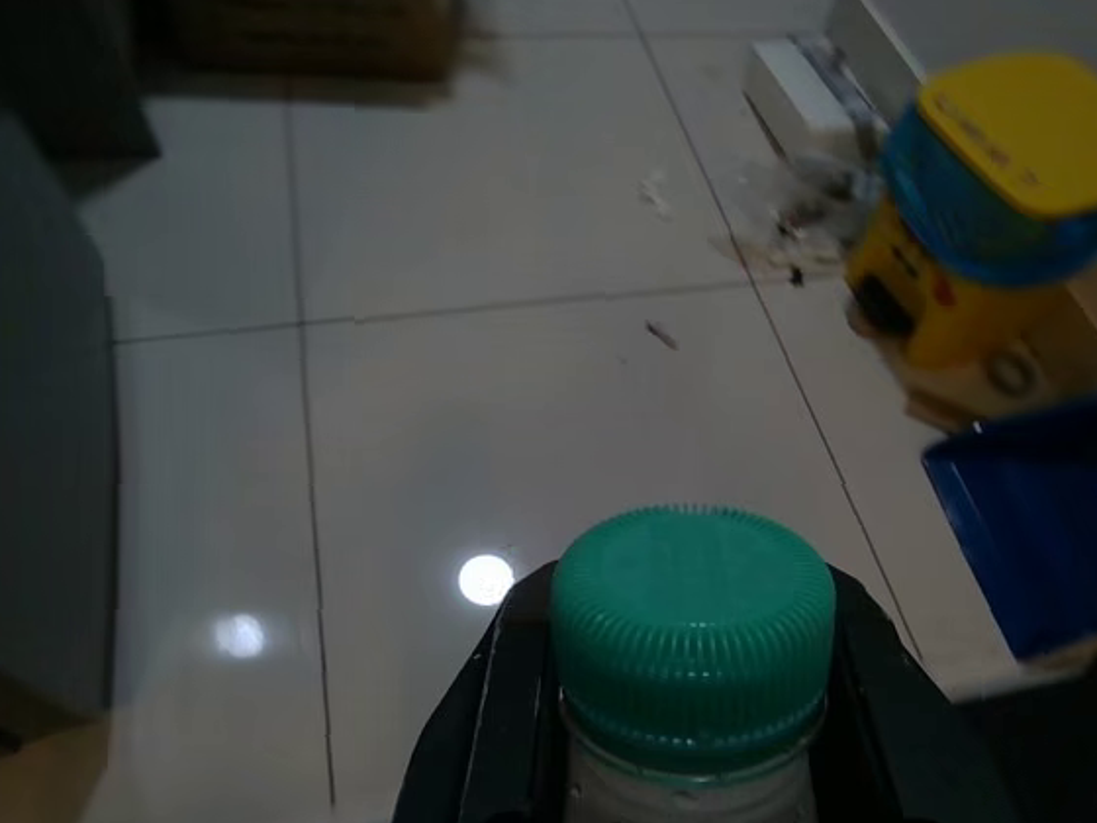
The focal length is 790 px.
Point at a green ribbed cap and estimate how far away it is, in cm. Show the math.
Pixel: (694, 614)
Edge pixels: (553, 640), (831, 640)
Size in pixels = 831 - 553 = 278 px
Physical size ≈ 2.4 cm
Depth = focal length × physical size / size in pixels = 790 × 2.4 / 278 = 6.8 cm
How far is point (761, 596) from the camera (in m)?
0.07
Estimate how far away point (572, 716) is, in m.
0.07
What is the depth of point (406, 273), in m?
0.88
